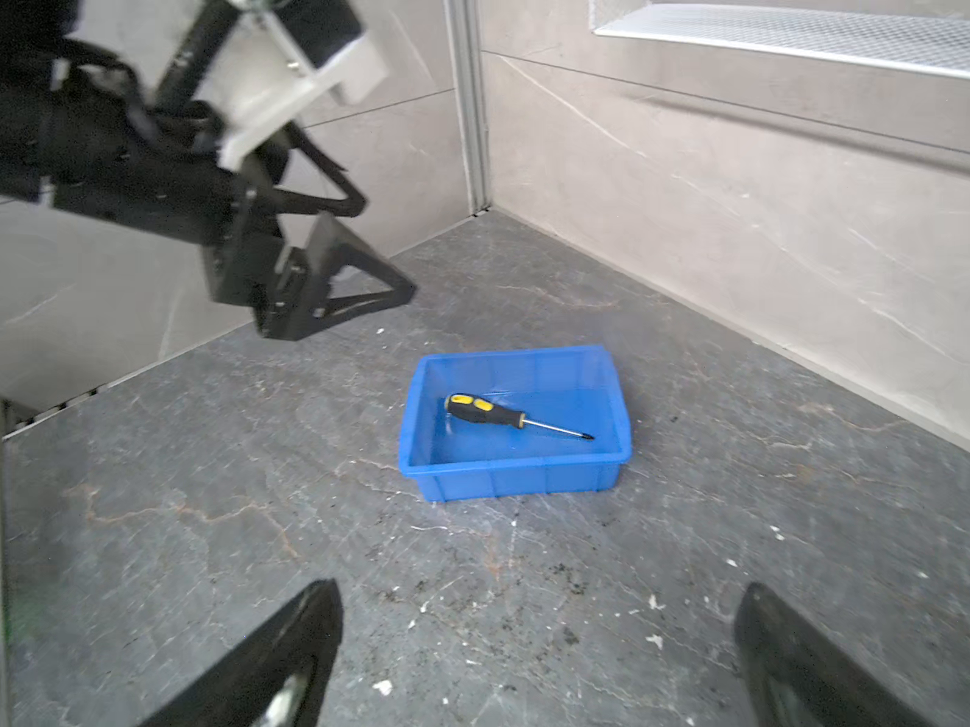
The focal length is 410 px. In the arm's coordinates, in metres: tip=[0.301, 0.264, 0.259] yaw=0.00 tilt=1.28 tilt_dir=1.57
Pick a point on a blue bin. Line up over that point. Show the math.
Blue bin: pixel (517, 484)
Going straight down, the gripper lands: below the image
Offset right in the image ≈ -0.020 m
Offset up in the image ≈ 0.161 m
Image right, in the arm's axes = (cos(yaw), sin(yaw)) = (cos(0.00), sin(0.00)) = (1.000, 0.000)
Image up, in the arm's axes = (-sin(yaw), cos(yaw)) = (0.000, 1.000)
Move = offset right · image right + offset up · image up = -0.020 · (1.000, 0.000) + 0.161 · (0.000, 1.000) = (-0.020, 0.161) m
Target = tip + move = (0.301, 0.264) + (-0.020, 0.161) = (0.281, 0.425) m
Length of the move = √((-0.020)² + 0.161²) = 0.162 m
Already lined up (within 0.02 m)? 0.162 ≥ 0.02, so no
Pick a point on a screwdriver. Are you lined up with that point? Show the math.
Screwdriver: pixel (505, 414)
Going straight down, the gripper lands: below the image
Offset right in the image ≈ -0.036 m
Offset up in the image ≈ 0.237 m
Image right, in the arm's axes = (cos(yaw), sin(yaw)) = (cos(0.00), sin(0.00)) = (1.000, 0.000)
Image up, in the arm's axes = (-sin(yaw), cos(yaw)) = (0.000, 1.000)
Move = offset right · image right + offset up · image up = -0.036 · (1.000, 0.000) + 0.237 · (0.000, 1.000) = (-0.036, 0.237) m
Target = tip + move = (0.301, 0.264) + (-0.036, 0.237) = (0.265, 0.501) m
Length of the move = √((-0.036)² + 0.237²) = 0.240 m
Lined up (within 0.02 m)? 0.240 ≥ 0.02, so no
